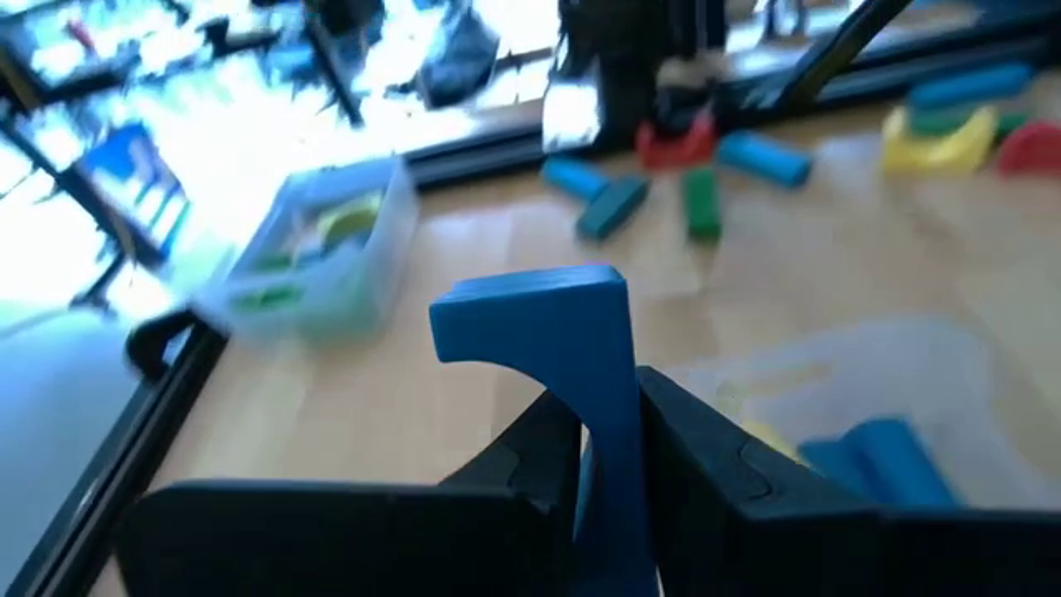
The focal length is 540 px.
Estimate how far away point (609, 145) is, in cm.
49.5
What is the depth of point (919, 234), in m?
0.351
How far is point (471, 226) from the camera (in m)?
0.480
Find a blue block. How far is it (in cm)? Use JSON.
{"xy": [746, 151], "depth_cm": 43.3}
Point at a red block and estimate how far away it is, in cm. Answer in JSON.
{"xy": [680, 151], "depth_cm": 46.1}
